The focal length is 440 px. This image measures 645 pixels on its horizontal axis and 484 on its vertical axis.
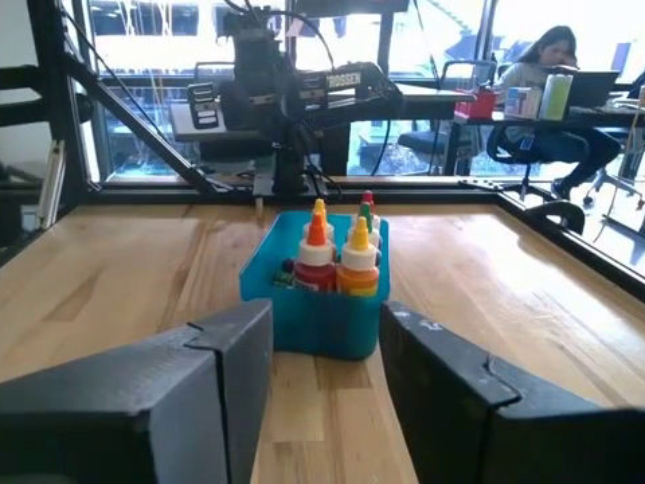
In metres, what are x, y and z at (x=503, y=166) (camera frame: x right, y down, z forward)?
(1.414, -0.598, 3.542)

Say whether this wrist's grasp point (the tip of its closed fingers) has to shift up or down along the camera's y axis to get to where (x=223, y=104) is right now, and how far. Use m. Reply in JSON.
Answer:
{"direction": "up", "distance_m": 0.198}

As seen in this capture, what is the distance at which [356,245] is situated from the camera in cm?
34.9

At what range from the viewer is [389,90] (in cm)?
66.6

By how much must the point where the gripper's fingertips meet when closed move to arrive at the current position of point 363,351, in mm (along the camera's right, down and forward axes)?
(31, 73, 259)

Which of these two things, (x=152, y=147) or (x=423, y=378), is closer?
(x=423, y=378)

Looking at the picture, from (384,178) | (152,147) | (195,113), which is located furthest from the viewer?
(384,178)

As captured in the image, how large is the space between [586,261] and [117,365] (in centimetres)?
63.6

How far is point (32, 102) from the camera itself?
0.635 metres

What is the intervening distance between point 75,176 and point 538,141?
2.650m

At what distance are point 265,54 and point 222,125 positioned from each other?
108 millimetres

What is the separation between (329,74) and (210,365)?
599 millimetres

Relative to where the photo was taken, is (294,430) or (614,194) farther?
(614,194)

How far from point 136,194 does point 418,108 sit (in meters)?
0.753

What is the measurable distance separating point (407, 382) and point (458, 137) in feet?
9.702

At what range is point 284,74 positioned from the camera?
568 millimetres

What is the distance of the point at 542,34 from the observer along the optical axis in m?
2.741

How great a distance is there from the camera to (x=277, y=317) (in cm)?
36.0

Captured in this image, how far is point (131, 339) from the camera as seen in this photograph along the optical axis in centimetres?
38.0

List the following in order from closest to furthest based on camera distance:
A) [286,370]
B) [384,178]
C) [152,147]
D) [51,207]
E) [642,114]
[286,370] < [51,207] < [152,147] < [384,178] < [642,114]

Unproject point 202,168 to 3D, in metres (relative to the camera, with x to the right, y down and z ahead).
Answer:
(-0.211, -0.128, 0.751)

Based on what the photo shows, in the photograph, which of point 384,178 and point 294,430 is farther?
point 384,178

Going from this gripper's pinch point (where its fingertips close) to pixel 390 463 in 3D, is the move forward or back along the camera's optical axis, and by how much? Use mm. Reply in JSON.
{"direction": "forward", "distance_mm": 172}

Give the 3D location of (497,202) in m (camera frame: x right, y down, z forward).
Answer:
(0.304, -0.069, 0.785)

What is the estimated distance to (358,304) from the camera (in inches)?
13.57

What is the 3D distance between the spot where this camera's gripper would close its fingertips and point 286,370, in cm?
26.5

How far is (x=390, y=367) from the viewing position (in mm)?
97
